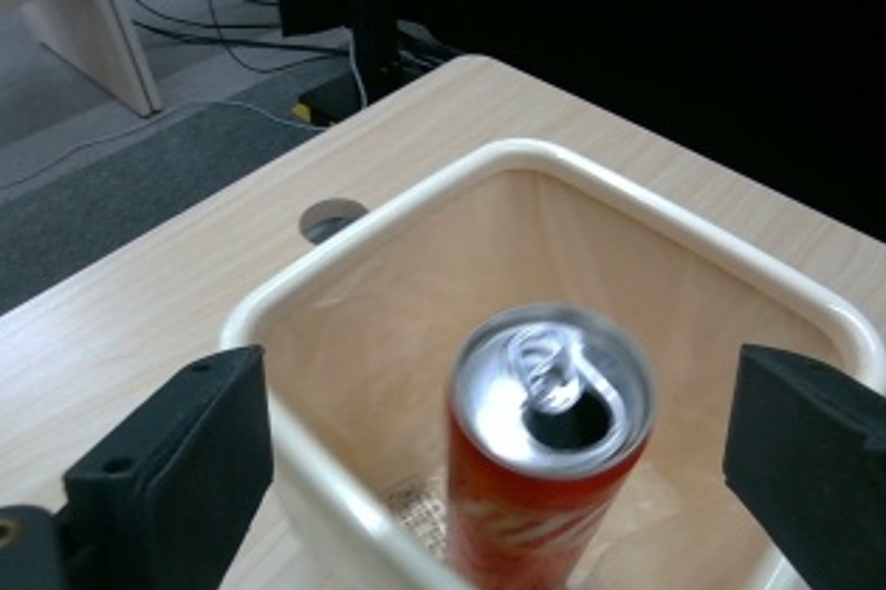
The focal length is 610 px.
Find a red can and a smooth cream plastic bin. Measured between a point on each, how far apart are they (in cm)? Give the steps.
Red can: at (543, 467), depth ≈ 15.3 cm
Smooth cream plastic bin: at (351, 515), depth ≈ 14.4 cm
Gap across the image ≈ 4.7 cm
Depth gap = 15.3 − 14.4 = 0.9 cm
Distance = √(gap across the image² + depth gap²) = √(4.7² + 0.9²) = 4.8 cm
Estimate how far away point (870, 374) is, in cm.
18.0
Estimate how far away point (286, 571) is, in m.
0.28
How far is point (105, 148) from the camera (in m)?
1.49
